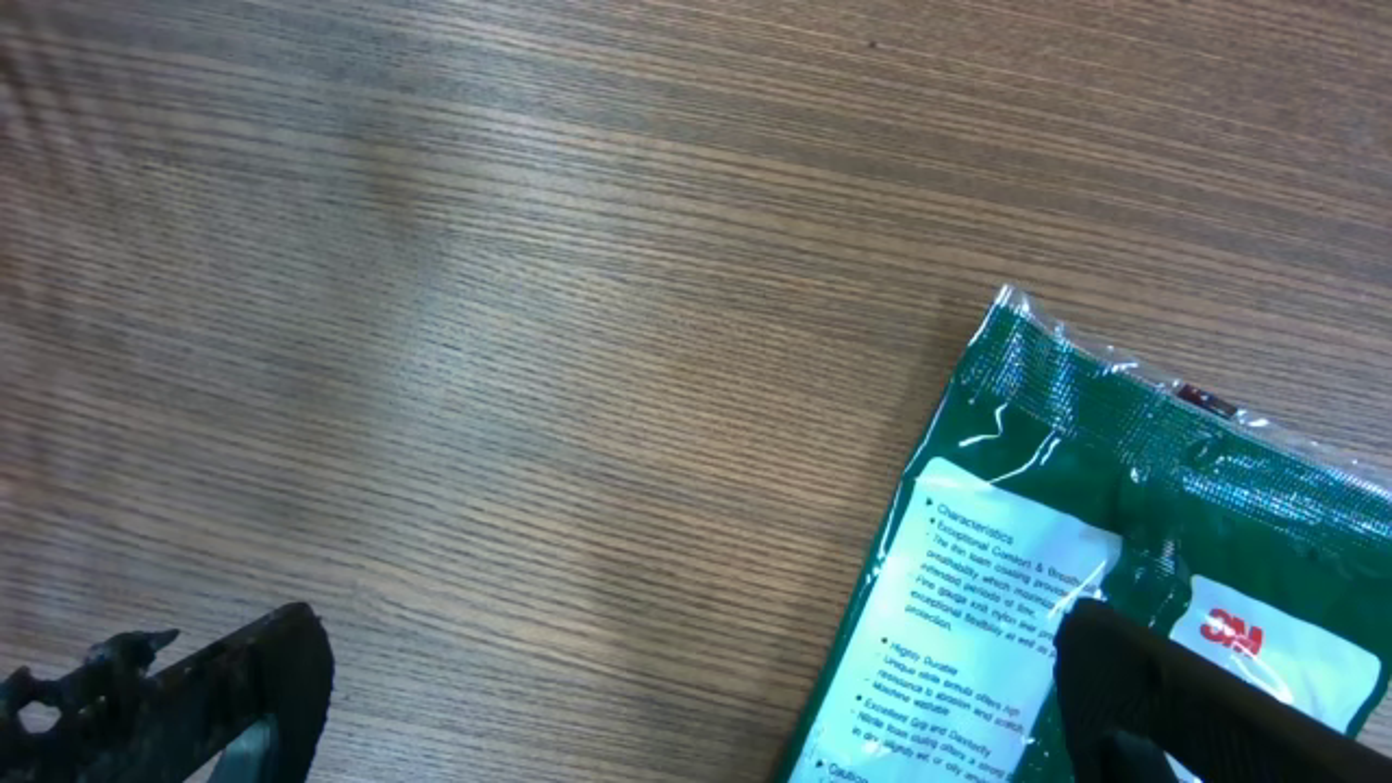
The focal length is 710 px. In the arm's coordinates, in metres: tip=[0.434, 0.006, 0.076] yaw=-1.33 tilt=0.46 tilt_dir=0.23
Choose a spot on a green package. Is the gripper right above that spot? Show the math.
Green package: pixel (1103, 488)
Going straight down, the gripper lands at: (690, 525)
Gap right in the picture ≈ 0.103 m
Gap up in the picture ≈ 0.012 m
Picture right, in the arm's axes = (cos(yaw), sin(yaw)) = (cos(-1.33), sin(-1.33)) = (0.238, -0.971)
Picture up, in the arm's axes = (-sin(yaw), cos(yaw)) = (0.971, 0.238)
Move = gap right · picture right + gap up · picture up = 0.103 · (0.238, -0.971) + 0.012 · (0.971, 0.238) = (0.036, -0.097) m
New position = tip + move = (0.434, 0.006) + (0.036, -0.097) = (0.470, -0.091) m
Length of the move = √(0.036² + (-0.097)²) = 0.103 m
Lined up (within 0.02 m)? 0.103 ≥ 0.02, so no
